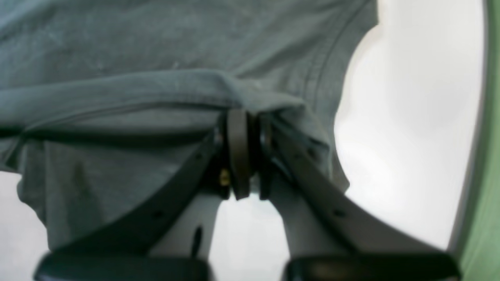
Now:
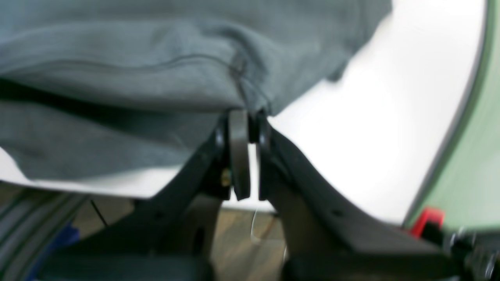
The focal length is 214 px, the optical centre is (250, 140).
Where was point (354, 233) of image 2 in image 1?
on the gripper
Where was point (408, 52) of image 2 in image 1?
[365, 200]
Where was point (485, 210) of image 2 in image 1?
out of view
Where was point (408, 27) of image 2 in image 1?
[358, 180]
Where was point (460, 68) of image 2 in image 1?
[430, 204]
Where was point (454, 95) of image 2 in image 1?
[432, 229]
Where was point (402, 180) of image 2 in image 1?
out of view
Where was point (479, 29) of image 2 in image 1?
[440, 168]
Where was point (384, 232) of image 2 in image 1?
on the gripper
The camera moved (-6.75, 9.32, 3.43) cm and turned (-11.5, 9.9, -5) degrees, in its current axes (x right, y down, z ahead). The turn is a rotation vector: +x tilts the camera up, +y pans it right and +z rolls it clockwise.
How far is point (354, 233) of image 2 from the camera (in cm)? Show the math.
Same point in image 1: it moves with the camera, so can't triangulate
Depth by eye ~ 5.1 cm
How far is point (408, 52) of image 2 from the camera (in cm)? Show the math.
Same point in image 1: (365, 200)
Lens distortion: small
Without the rotation = (365, 200) rotated by (11.5, -9.9, 5) degrees = (315, 160)
Shift in y = 160 - 52 = 108 px
Pixels from centre = 160 - 140 = 20 px
Depth = (focal length * move down - pixels from centre * move ahead) / shift = (214 * 9.32 - 20 * 3.43) / 108 = (1994.48 - 68.6) / 108 = 1925.88 / 108 = 17.8 cm
